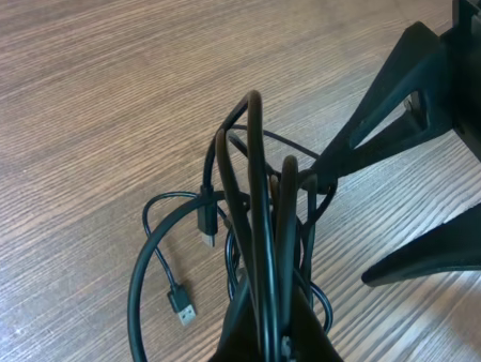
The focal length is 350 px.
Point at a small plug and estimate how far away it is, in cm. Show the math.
Position in the image: (177, 295)
Endpoints: (174, 288), (188, 321)
Apparent span = √((188 - 174)² + (321 - 288)²) = 36 px
Actual span ≈ 2.9 cm
Depth = focal length · actual span / apparent span = 350 · 2.9 / 36 = 28.2 cm
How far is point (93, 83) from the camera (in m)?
0.28
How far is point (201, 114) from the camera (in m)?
0.31
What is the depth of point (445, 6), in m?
0.45
